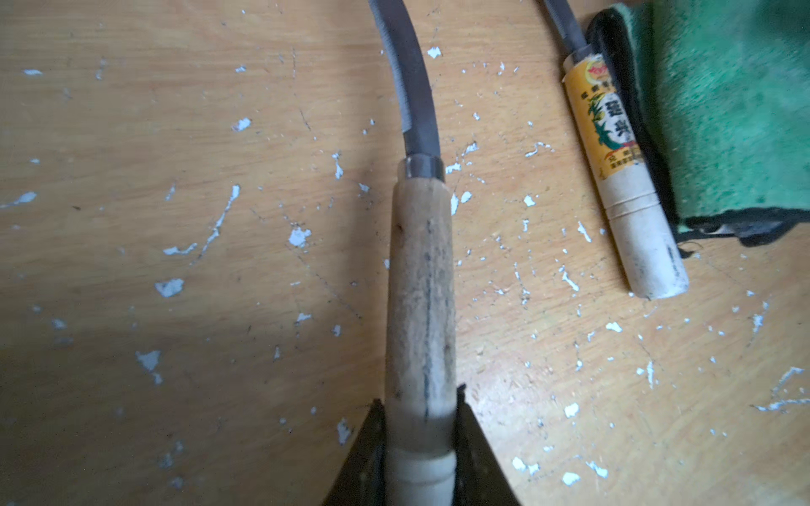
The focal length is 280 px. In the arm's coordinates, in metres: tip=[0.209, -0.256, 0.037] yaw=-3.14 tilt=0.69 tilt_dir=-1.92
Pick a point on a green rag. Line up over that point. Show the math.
Green rag: at (710, 62)
Going straight down, the gripper lands at: (415, 416)
Offset right in the image ≈ 0.146 m
Offset up in the image ≈ 0.148 m
Image right, in the arm's axes = (cos(yaw), sin(yaw)) = (cos(-3.14), sin(-3.14)) = (-1.000, -0.002)
Image up, in the arm's axes = (-sin(yaw), cos(yaw)) = (0.002, -1.000)
Move = offset right × image right + offset up × image up = 0.146 × (-1.000, -0.002) + 0.148 × (0.002, -1.000) = (-0.146, -0.148) m
Target = tip + move = (0.209, -0.256) + (-0.146, -0.148) = (0.063, -0.404) m
Length of the move = √((-0.146)² + (-0.148)²) = 0.208 m
Lined up before moving (within 0.02 m)? 0.208 ≥ 0.02, so no
